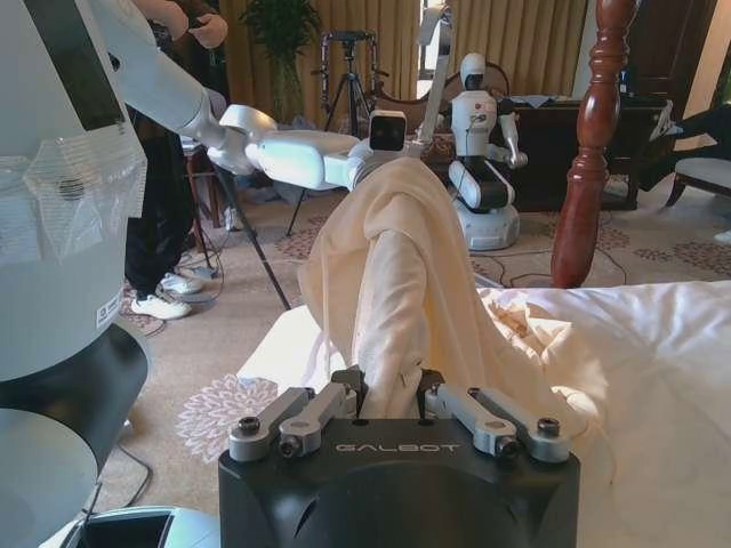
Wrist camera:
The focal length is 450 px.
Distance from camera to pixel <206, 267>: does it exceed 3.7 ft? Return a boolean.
true
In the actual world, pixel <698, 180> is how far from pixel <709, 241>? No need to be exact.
It comes to 2 ft.
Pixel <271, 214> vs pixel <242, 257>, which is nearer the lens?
Pixel <242, 257> is nearer the lens.
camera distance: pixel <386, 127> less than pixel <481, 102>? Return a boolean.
true
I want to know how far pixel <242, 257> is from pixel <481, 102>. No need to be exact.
They're about 6 ft apart.
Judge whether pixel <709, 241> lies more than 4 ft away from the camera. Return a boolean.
true
